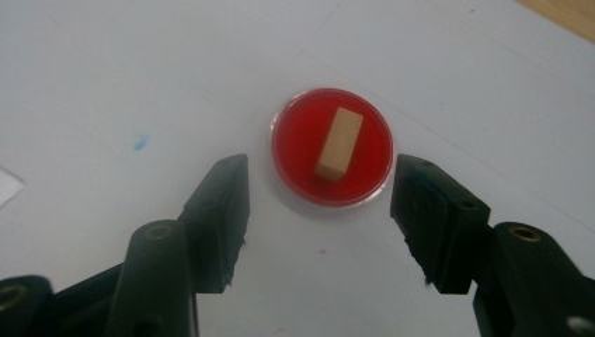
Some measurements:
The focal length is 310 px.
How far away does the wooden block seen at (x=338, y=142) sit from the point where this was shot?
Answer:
163 millimetres
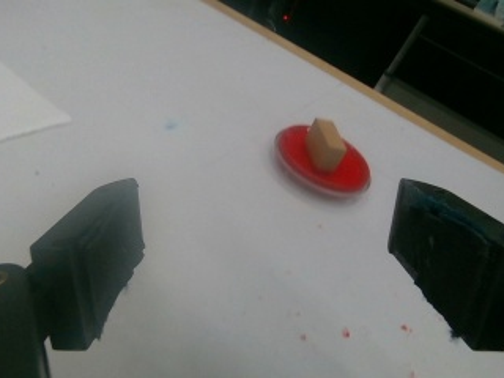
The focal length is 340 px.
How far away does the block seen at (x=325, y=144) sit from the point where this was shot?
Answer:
236 millimetres
